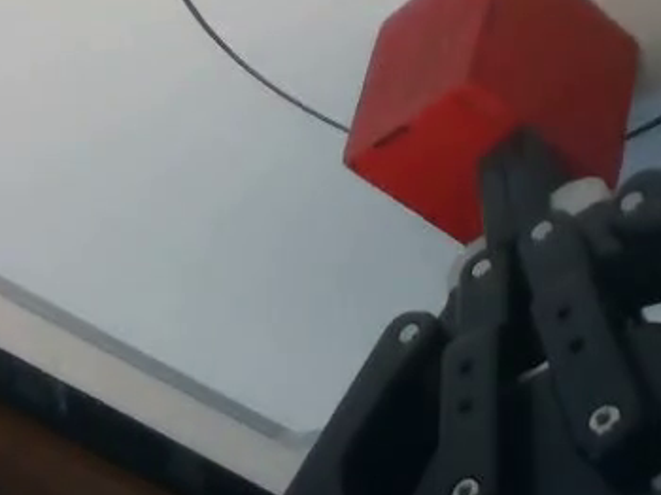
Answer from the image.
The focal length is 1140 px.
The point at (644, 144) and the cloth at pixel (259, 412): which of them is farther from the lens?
no cloth visible

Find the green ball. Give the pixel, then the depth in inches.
not in view

Determine the distance from the point at (63, 204) to the point at (482, 48). I need it in inches. Just the number.
9.4

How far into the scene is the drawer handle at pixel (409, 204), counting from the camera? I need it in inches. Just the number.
no drawer handle in view

Is the cube at pixel (491, 78) less than 5in out from the lens? Yes or no?
no

